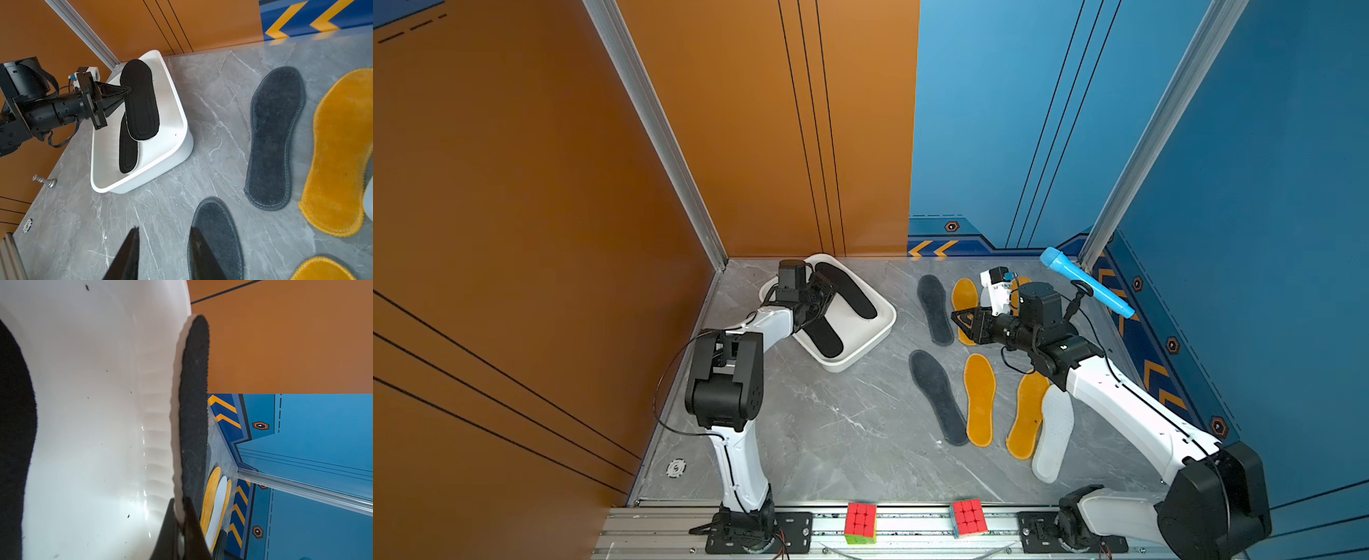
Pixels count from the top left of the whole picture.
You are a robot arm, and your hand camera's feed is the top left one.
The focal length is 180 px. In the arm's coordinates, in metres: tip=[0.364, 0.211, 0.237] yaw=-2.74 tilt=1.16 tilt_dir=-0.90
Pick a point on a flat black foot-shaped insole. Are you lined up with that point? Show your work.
Flat black foot-shaped insole: pixel (139, 100)
Where the gripper would land, going straight down: (248, 259)
Offset right in the picture ≈ -0.141 m
Offset up in the picture ≈ 0.276 m
Picture right, in the arm's axes = (cos(yaw), sin(yaw)) = (cos(-2.74), sin(-2.74)) = (-0.920, -0.391)
Picture up, in the arm's axes = (-sin(yaw), cos(yaw)) = (0.391, -0.920)
Move = offset right × picture right + offset up × picture up = -0.141 × (-0.920, -0.391) + 0.276 × (0.391, -0.920) = (0.238, -0.199) m
New position = tip + move = (0.364, 0.211) + (0.238, -0.199) = (0.602, 0.012) m
Distance to move = √(0.238² + (-0.199)²) = 0.310 m
Lined up (within 0.02 m)? 0.310 ≥ 0.02, so no
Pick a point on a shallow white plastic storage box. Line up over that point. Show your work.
Shallow white plastic storage box: pixel (186, 144)
Where the gripper would land, going straight down: (248, 259)
Offset right in the picture ≈ -0.058 m
Offset up in the picture ≈ 0.170 m
Picture right, in the arm's axes = (cos(yaw), sin(yaw)) = (cos(-2.74), sin(-2.74)) = (-0.920, -0.391)
Picture up, in the arm's axes = (-sin(yaw), cos(yaw)) = (0.391, -0.920)
Move = offset right × picture right + offset up × picture up = -0.058 × (-0.920, -0.391) + 0.170 × (0.391, -0.920) = (0.120, -0.134) m
New position = tip + move = (0.364, 0.211) + (0.120, -0.134) = (0.484, 0.077) m
Distance to move = √(0.120² + (-0.134)²) = 0.180 m
Already lined up (within 0.02 m)? 0.180 ≥ 0.02, so no
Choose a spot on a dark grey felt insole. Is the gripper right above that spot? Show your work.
Dark grey felt insole: pixel (219, 242)
Where the gripper would land, going straight down: (248, 259)
Offset right in the picture ≈ -0.037 m
Offset up in the picture ≈ 0.022 m
Picture right, in the arm's axes = (cos(yaw), sin(yaw)) = (cos(-2.74), sin(-2.74)) = (-0.920, -0.391)
Picture up, in the arm's axes = (-sin(yaw), cos(yaw)) = (0.391, -0.920)
Move = offset right × picture right + offset up × picture up = -0.037 × (-0.920, -0.391) + 0.022 × (0.391, -0.920) = (0.043, -0.006) m
New position = tip + move = (0.364, 0.211) + (0.043, -0.006) = (0.407, 0.205) m
Distance to move = √(0.043² + (-0.006)²) = 0.043 m
Lined up (within 0.02 m)? 0.043 ≥ 0.02, so no
